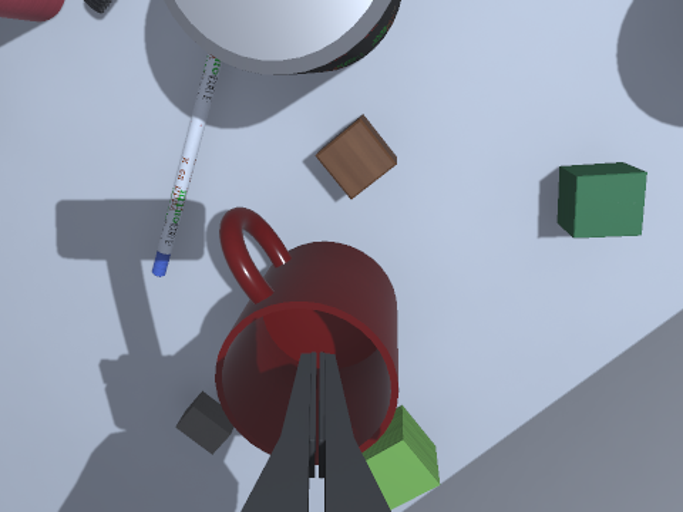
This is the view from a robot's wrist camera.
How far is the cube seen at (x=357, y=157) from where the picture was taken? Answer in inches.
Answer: 10 in
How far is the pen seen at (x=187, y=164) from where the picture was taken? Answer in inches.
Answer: 11 in
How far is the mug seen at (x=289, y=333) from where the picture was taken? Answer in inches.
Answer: 12 in
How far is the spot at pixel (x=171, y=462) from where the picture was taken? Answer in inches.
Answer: 14 in
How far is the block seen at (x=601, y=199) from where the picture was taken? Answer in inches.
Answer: 10 in
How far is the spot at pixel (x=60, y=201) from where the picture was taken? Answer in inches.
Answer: 12 in
